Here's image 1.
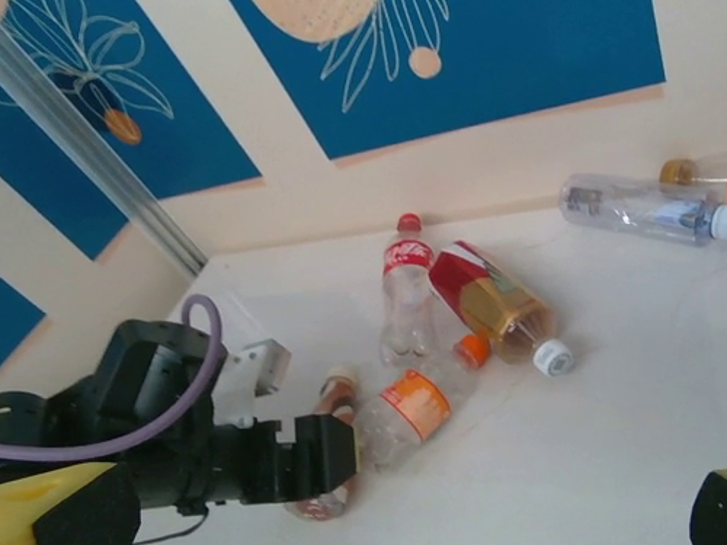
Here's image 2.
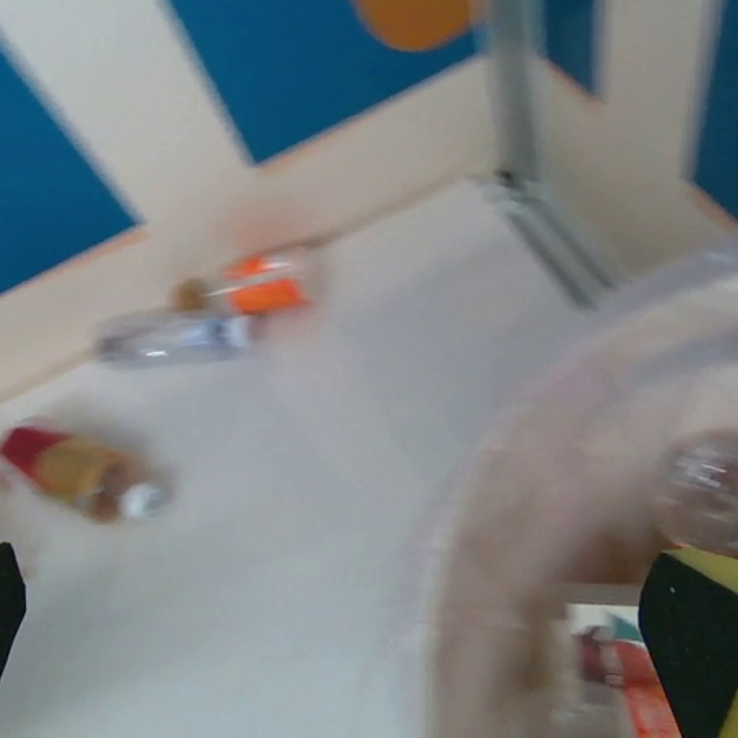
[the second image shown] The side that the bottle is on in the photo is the left.
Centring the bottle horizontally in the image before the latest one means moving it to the left.
